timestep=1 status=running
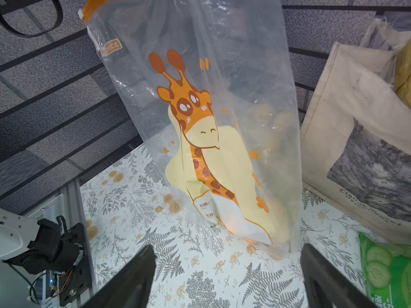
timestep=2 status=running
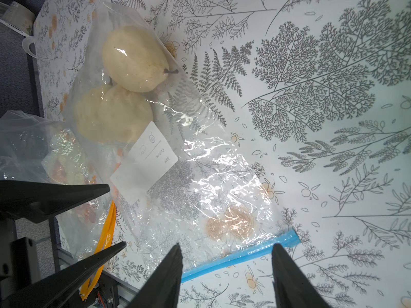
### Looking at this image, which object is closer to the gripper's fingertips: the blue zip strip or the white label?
the blue zip strip

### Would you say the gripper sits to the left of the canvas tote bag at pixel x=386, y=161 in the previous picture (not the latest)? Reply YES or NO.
YES

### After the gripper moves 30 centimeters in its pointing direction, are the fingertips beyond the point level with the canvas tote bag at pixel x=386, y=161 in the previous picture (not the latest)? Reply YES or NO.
YES

